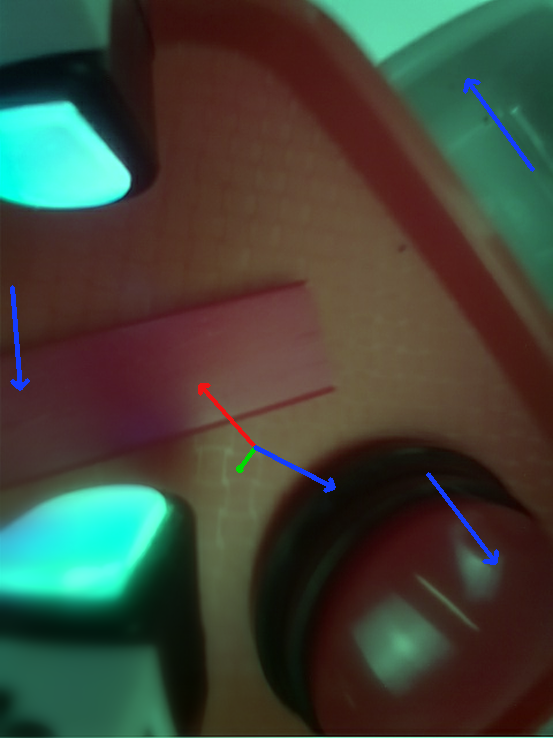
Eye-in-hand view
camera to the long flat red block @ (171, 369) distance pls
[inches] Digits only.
3.5

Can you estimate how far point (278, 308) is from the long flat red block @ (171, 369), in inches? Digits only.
1.2

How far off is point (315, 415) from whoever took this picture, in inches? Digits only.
4.2

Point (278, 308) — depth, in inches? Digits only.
3.7

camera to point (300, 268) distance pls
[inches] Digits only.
4.3

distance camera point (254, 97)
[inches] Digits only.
4.2

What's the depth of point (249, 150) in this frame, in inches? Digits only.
4.2

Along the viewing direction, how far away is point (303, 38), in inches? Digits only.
3.9

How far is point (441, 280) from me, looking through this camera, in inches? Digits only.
4.6

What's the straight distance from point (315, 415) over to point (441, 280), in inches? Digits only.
2.3

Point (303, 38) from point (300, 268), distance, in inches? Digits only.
2.5

